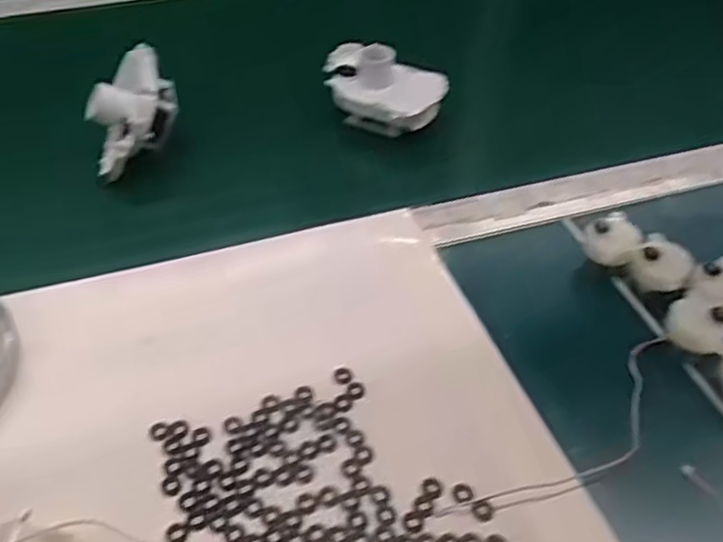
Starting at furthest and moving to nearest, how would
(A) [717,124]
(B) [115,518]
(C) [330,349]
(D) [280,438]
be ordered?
(A) [717,124] → (C) [330,349] → (D) [280,438] → (B) [115,518]

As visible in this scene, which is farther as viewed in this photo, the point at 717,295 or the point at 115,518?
the point at 717,295

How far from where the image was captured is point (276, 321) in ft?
1.359

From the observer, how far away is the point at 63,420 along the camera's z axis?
363 mm

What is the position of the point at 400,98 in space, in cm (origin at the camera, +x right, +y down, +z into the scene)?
(3.0, -13.1, 53.2)

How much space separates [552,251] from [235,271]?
213 mm

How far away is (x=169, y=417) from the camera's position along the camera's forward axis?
0.366 meters

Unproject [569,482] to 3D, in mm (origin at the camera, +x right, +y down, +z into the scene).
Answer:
(102, 103, 345)

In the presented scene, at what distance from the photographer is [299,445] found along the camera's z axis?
1.177 feet

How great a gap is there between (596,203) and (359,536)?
300 millimetres

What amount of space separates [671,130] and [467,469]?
72.6cm

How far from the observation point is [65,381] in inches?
14.99

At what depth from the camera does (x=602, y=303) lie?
0.440 m

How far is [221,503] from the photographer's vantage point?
0.335 metres

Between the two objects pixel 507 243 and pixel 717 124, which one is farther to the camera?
pixel 717 124

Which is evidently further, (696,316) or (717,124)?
(717,124)

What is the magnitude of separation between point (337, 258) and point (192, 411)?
13.5cm

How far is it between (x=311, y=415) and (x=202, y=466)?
62mm

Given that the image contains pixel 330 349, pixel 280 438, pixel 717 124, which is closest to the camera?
pixel 280 438

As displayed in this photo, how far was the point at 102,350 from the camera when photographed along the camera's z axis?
39.7 cm

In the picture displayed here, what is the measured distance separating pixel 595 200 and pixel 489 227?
8.8 cm

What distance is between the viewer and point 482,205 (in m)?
0.481

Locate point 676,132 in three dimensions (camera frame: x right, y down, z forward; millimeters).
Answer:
(405, -179, 917)
